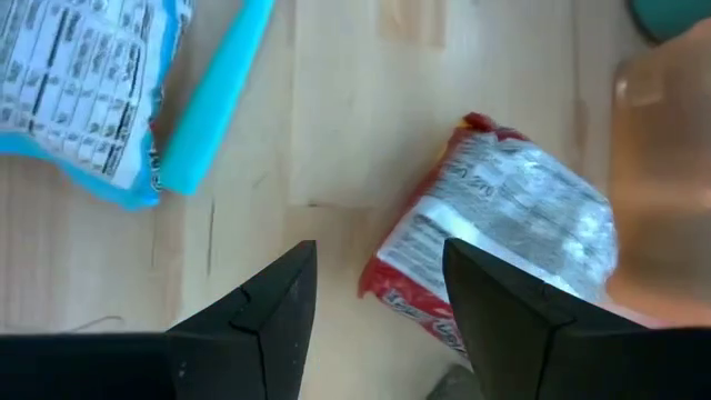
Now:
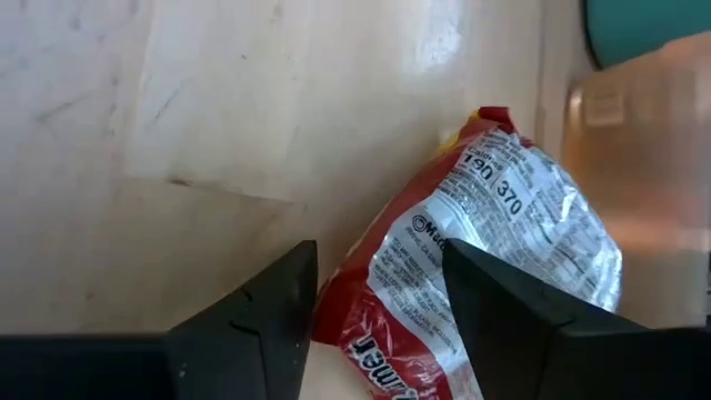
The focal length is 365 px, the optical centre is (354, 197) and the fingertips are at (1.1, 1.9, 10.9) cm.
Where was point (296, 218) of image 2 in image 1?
[376, 218]
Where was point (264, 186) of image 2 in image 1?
[356, 201]
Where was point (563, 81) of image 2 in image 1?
[610, 68]
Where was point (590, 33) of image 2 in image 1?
[639, 15]
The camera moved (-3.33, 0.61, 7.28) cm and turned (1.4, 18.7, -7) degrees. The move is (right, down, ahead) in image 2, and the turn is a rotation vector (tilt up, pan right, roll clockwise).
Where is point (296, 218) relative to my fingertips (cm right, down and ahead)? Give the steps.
Same point in image 1: (376, 218)
Lens distortion: small
With the camera's turn undone = (376, 218) rotated by (-1.4, -18.7, 7) degrees = (251, 223)
Parallax in x = 251 − 296 = -45 px
Pixels from centre = 251 − 354 = -103 px
Depth = (focal length × move right − pixels from centre × move ahead) ÷ parallax = (365 × (-3.33) − (-103) × 7.28) ÷ (-45) = (-1215.45 − (-749.84)) ÷ (-45) = -465.61 ÷ (-45) = 10.3 cm
Right of the camera = (x − centre x) × depth ÷ focal length = (296 − 354) × 10.3 ÷ 365 = -1.6 cm
Down from the camera = (y − centre y) × depth ÷ focal length = (218 − 197) × 10.3 ÷ 365 = 0.6 cm
From the fingertips = (right, down, depth) − fingertips = (-1.6, 0.6, 10.3) − (1.1, 1.9, 10.9) = (-2.7, -1.3, -0.6) cm
Between the fingers? maybe
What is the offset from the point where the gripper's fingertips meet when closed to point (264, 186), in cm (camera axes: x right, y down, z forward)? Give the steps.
Same point in image 1: (356, 201)
Lens distortion: small
With the camera's turn undone = (356, 201) rotated by (-1.4, -18.7, 7) degrees = (232, 203)
Parallax in x = 232 − 264 = -32 px
Pixels from centre = 232 − 354 = -122 px
Depth = (focal length × move right − pixels from centre × move ahead) ÷ parallax = (365 × (-3.33) − (-122) × 7.28) ÷ (-32) = (-1215.45 − (-888.16)) ÷ (-32) = -327.29 ÷ (-32) = 10.2 cm
Right of the camera = (x − centre x) × depth ÷ focal length = (264 − 354) × 10.2 ÷ 365 = -2.5 cm
Down from the camera = (y − centre y) × depth ÷ focal length = (186 − 197) × 10.2 ÷ 365 = -0.3 cm
From the fingertips = (right, down, depth) − fingertips = (-2.5, -0.3, 10.2) − (1.1, 1.9, 10.9) = (-3.6, -2.2, -0.7) cm
Between the fingers? no
